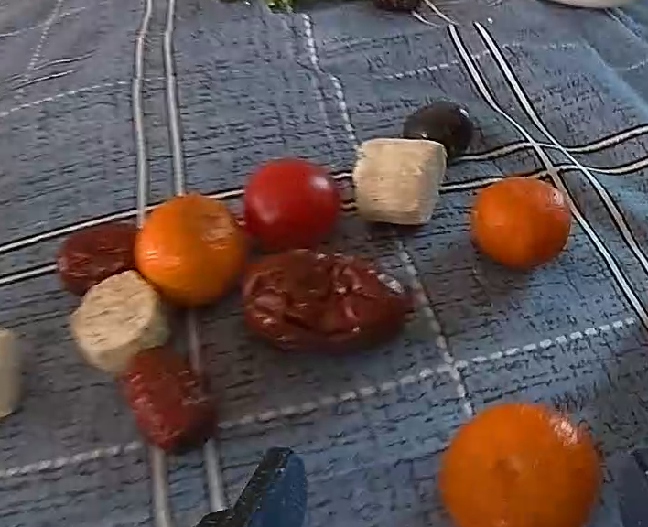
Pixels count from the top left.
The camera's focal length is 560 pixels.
1. Give the range difference of the surface at <539, 321> relative to the surface at <290, 433>.
2.1 centimetres
2. what depth is the surface at <287, 72> at
[a] 23.8 centimetres
[b] 100.0 centimetres
[c] 48.8 centimetres
a
3. what's the gap in depth from the surface at <427, 433> to the surface at <158, 4>
[a] 17.6 centimetres
[b] 11.6 centimetres
a
4. Depth-wise, which is further back, the surface at <452, 268> or the surface at <98, 149>?
[a] the surface at <98, 149>
[b] the surface at <452, 268>
a
5. Could you work out the distance between the surface at <452, 268> and the surface at <158, 4>?
[a] 50.8 centimetres
[b] 26.1 centimetres
b
6. What's the 3D distance the surface at <539, 321> to the surface at <287, 72>?
[a] 6.9 centimetres
[b] 15.1 centimetres
b
